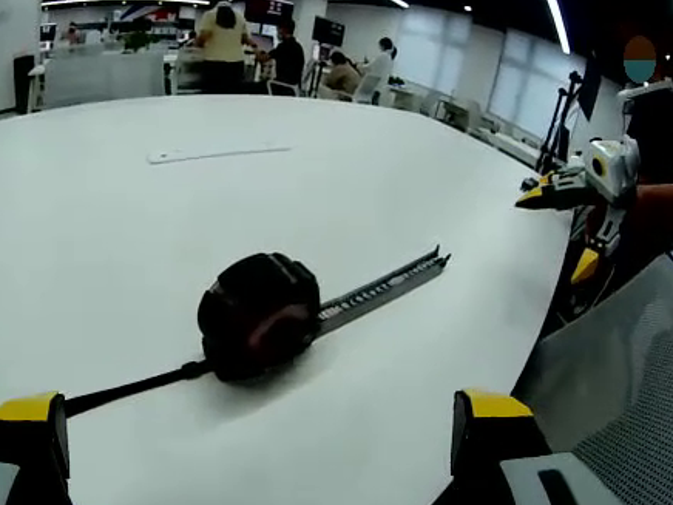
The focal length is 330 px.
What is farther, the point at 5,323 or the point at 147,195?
the point at 147,195

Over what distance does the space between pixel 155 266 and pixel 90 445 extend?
189 mm

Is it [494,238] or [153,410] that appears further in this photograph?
[494,238]

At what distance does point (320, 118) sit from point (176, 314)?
0.904 m

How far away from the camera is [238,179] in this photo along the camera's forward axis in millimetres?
485

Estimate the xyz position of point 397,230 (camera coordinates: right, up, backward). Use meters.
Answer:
(0.090, 0.031, -0.477)

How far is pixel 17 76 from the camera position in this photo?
2.443 m

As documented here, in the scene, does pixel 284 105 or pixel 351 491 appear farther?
pixel 284 105

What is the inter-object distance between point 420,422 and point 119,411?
221 millimetres

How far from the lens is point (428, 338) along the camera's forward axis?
310mm

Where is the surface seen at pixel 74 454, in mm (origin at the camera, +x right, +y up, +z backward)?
(-155, -133, -126)

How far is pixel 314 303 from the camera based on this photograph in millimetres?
228

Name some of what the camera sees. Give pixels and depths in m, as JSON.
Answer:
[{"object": "case", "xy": [260, 314], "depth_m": 0.192}]

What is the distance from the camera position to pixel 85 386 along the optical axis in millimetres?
167

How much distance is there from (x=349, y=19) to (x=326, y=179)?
7.730 m

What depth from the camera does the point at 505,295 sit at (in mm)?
413

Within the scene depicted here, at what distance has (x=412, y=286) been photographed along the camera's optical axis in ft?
1.208

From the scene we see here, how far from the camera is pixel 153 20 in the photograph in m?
4.399
